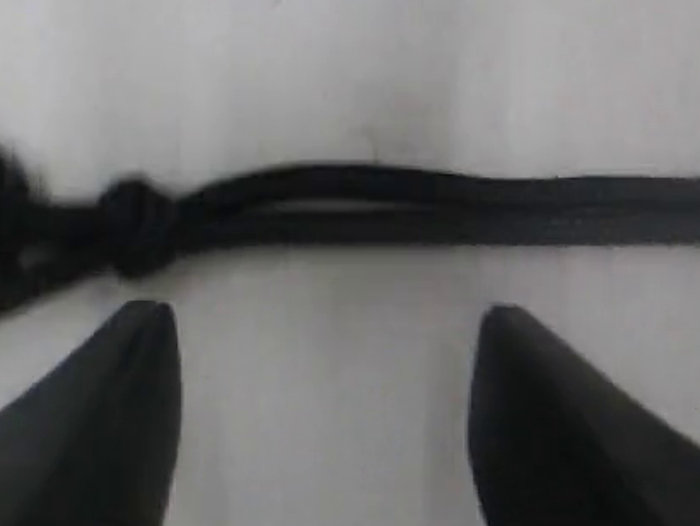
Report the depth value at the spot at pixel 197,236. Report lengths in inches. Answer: About 7.2 inches.
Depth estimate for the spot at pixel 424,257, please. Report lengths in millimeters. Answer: About 190 millimeters.
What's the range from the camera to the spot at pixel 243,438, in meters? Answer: About 0.195 meters.
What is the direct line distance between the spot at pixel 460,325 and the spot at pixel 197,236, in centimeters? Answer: About 6.2 centimeters.
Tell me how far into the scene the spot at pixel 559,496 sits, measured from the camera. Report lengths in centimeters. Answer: About 8.9 centimeters.
